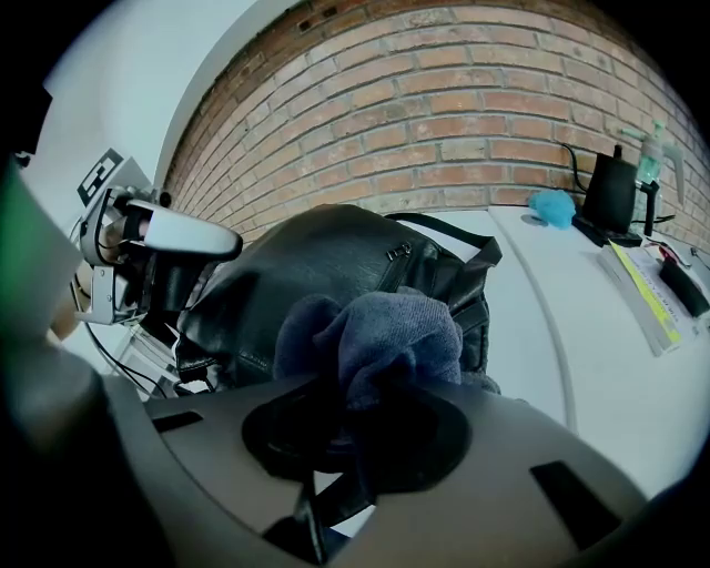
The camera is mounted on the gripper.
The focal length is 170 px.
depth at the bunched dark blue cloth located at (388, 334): 0.082 meters.
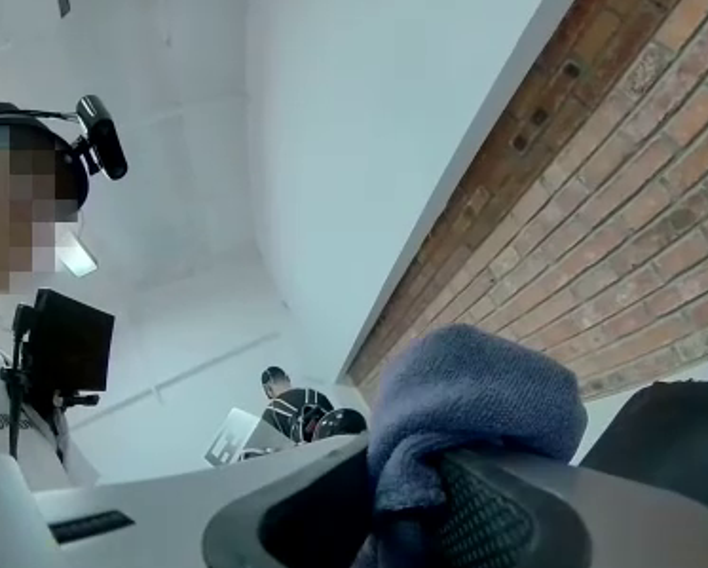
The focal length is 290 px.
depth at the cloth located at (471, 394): 0.081 meters.
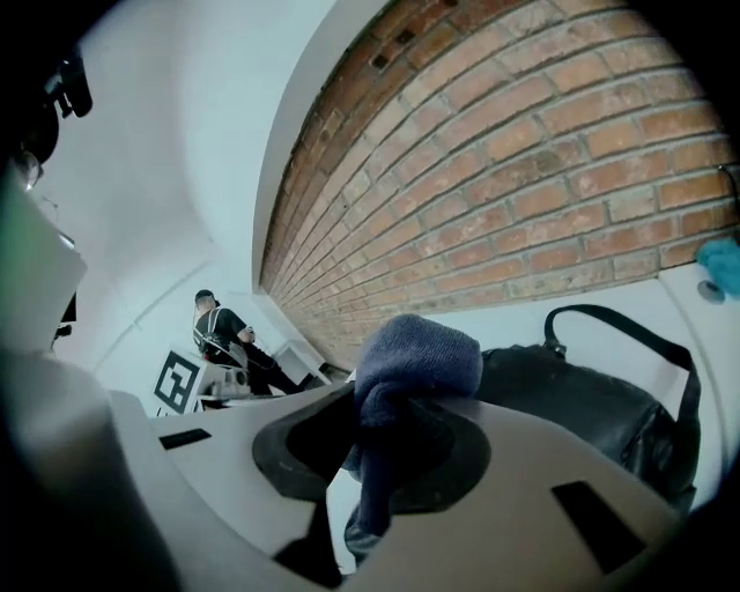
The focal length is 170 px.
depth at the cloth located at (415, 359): 0.087 meters.
